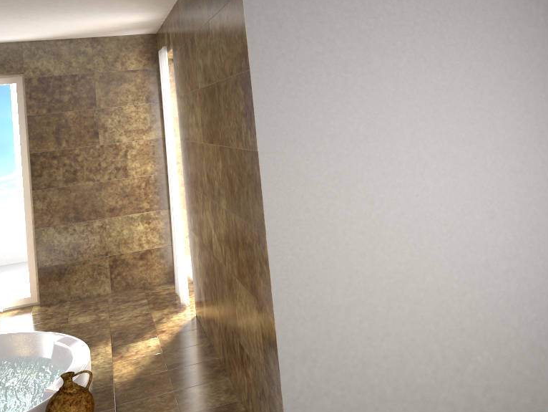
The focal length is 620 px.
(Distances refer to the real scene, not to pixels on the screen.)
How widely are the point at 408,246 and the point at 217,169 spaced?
4.17ft

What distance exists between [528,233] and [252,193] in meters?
1.40

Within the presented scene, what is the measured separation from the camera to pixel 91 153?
244 inches

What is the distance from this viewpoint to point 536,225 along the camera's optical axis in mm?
3156

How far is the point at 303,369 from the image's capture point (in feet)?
9.49

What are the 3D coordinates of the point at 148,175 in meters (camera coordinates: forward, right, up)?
(6.38, -1.26, 0.31)

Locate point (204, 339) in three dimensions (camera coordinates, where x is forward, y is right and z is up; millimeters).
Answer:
(4872, -493, -927)

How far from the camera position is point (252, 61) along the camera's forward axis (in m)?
2.66

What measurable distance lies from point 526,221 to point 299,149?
1250mm

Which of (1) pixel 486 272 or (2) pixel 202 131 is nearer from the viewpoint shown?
(1) pixel 486 272

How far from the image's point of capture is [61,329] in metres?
5.09

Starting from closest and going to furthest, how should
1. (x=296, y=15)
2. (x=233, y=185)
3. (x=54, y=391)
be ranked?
(x=296, y=15)
(x=233, y=185)
(x=54, y=391)

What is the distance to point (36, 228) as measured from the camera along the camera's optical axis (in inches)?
243

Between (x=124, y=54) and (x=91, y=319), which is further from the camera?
(x=124, y=54)

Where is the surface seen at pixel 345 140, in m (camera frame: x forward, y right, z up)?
(2.83, 0.33, 0.29)

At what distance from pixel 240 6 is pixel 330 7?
417 mm

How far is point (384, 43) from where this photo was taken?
2.82 meters

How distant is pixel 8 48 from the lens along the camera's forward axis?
19.2 ft

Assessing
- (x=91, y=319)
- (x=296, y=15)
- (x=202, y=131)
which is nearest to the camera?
(x=296, y=15)

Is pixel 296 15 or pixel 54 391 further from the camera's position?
pixel 54 391

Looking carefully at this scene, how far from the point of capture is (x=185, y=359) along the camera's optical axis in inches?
179

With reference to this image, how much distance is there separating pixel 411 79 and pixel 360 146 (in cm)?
42

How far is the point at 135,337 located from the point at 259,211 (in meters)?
2.63
